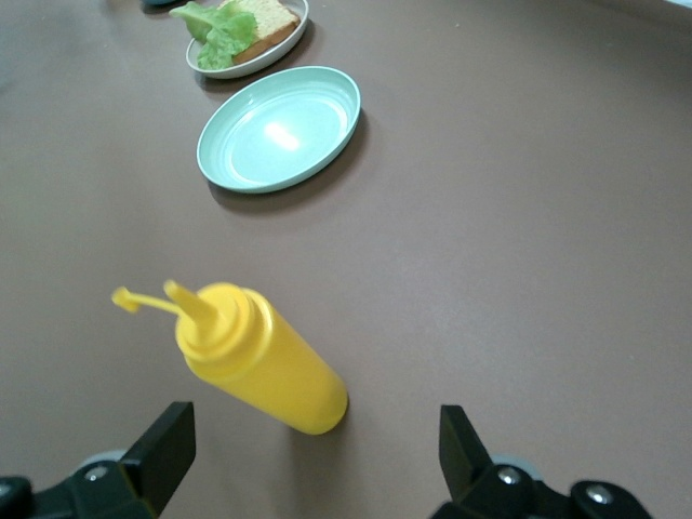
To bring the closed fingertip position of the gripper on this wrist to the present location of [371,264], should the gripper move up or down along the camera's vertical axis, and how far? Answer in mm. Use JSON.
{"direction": "up", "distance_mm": 57}

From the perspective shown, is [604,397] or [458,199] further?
[458,199]

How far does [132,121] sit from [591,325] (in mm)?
644

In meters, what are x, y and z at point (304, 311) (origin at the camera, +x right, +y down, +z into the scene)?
(-0.037, 0.043, 0.355)

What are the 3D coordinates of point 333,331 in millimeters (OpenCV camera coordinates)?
(-12, 56, 338)

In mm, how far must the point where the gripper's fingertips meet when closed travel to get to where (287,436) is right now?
158

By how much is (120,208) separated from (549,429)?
50.6 cm

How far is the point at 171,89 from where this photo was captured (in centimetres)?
64.0

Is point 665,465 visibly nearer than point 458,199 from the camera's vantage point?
Yes

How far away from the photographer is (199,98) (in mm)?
599

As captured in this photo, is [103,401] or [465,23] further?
[465,23]

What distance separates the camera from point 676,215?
30.8 cm

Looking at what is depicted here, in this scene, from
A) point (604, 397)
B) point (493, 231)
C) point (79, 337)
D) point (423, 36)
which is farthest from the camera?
point (423, 36)

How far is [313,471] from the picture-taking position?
28.4 cm

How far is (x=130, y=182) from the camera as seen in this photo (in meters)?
0.53

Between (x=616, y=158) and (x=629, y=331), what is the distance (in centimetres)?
15.7

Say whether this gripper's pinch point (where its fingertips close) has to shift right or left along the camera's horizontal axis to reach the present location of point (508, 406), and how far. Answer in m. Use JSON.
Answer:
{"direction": "right", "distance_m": 0.115}

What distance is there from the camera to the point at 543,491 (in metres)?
0.10

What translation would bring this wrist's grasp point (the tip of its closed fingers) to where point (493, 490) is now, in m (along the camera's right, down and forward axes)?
(0.045, -0.005, -0.065)

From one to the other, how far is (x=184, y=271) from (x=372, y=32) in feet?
1.32

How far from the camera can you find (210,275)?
40.8cm

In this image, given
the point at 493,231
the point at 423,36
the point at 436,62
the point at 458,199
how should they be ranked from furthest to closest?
1. the point at 423,36
2. the point at 436,62
3. the point at 458,199
4. the point at 493,231

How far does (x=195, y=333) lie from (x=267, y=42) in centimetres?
54.5

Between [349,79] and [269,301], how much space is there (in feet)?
0.89

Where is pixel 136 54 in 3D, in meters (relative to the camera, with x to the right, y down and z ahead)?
(-0.382, -0.372, 0.746)

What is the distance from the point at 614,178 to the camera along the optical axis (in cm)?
33.9

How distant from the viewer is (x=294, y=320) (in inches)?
13.90
